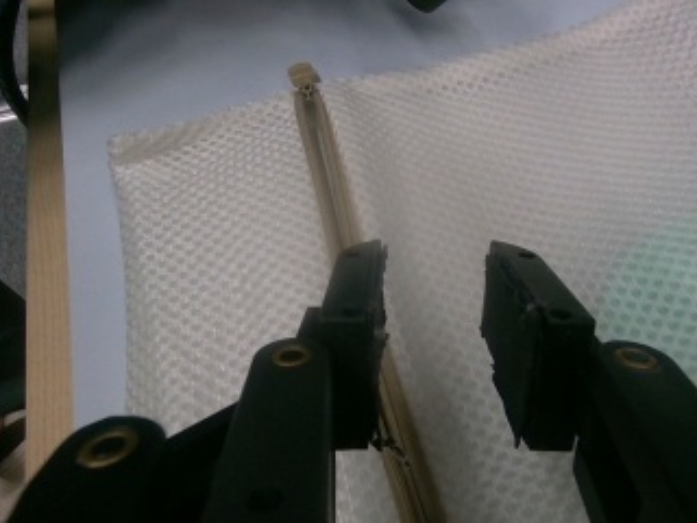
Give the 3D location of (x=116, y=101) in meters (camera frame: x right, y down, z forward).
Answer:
(-0.095, -0.066, 0.203)

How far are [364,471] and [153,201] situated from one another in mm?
115

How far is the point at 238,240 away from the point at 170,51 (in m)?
0.107

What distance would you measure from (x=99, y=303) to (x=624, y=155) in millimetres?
187

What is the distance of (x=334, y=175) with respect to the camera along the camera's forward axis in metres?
0.170

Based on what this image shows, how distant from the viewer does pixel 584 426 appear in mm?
69

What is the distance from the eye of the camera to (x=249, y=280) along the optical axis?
157 millimetres

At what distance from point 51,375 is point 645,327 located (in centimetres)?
19.5

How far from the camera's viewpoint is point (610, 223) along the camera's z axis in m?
0.149

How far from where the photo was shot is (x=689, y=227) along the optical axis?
5.57 inches

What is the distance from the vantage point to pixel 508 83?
0.182 metres

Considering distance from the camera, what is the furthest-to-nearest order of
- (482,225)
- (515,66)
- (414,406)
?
(515,66) > (482,225) > (414,406)

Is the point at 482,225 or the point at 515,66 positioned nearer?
the point at 482,225

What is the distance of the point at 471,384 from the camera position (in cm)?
13.4

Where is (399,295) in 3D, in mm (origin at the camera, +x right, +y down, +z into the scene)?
(17, 11, 150)

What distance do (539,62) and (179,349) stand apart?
17.0 centimetres

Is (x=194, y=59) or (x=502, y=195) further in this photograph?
(x=194, y=59)

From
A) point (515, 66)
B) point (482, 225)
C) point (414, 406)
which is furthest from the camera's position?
point (515, 66)

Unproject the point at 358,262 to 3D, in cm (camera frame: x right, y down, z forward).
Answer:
(0.2, 0.0, 9.4)

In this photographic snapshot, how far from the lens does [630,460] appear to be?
0.170ft

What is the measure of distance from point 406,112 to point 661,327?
115mm

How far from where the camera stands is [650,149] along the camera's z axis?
0.517 feet

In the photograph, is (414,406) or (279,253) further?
(279,253)
